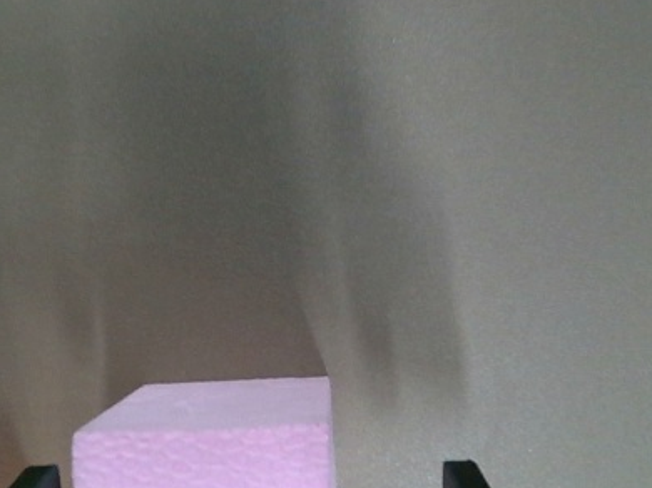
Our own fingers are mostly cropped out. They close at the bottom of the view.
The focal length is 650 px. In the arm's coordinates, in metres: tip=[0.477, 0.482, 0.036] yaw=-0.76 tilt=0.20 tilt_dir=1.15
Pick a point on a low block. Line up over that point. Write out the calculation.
Low block: pixel (201, 478)
Spot straight below the gripper: (253, 473)
Error right in the picture: about -0.009 m
Error up in the picture: about 0.005 m
Picture right, in the arm's axes = (cos(yaw), sin(yaw)) = (cos(-0.76), sin(-0.76)) = (0.725, -0.689)
Picture up, in the arm's axes = (-sin(yaw), cos(yaw)) = (0.689, 0.725)
Move = error right * picture right + error up * picture up = -0.009 * (0.725, -0.689) + 0.005 * (0.689, 0.725) = (-0.003, 0.010) m
Target = tip + move = (0.477, 0.482) + (-0.003, 0.010) = (0.474, 0.492) m
Length of the move = sqrt((-0.003)^2 + 0.010^2) = 0.010 m
Lined up already (within 0.02 m)? 0.010 < 0.02, so yes
